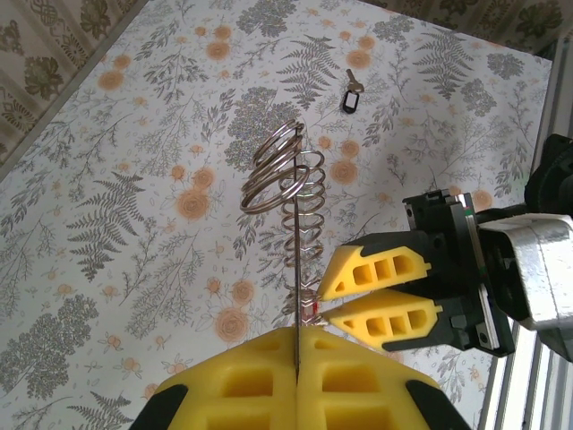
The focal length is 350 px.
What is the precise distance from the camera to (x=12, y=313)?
434 mm

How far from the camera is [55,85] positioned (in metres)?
0.56

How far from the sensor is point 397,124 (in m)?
0.54

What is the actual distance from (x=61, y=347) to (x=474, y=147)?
62.9cm

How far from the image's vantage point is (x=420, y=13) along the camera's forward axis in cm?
66.7

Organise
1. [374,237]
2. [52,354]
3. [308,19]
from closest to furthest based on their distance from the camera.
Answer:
[374,237] < [52,354] < [308,19]

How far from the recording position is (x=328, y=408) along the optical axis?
5.8 cm

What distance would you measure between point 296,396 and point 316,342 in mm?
22

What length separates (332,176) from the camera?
1.663 feet

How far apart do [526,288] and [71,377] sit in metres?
0.47

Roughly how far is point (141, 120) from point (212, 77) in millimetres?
133

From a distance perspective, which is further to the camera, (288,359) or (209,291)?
(209,291)

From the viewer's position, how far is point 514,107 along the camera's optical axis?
0.56 m

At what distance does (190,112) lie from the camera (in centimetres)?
54.4

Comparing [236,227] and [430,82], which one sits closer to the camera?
[236,227]

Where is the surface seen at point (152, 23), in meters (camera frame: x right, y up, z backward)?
(-0.242, 0.339, -0.612)

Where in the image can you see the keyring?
(284,165)

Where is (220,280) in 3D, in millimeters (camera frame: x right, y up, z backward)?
(-89, -84, -451)
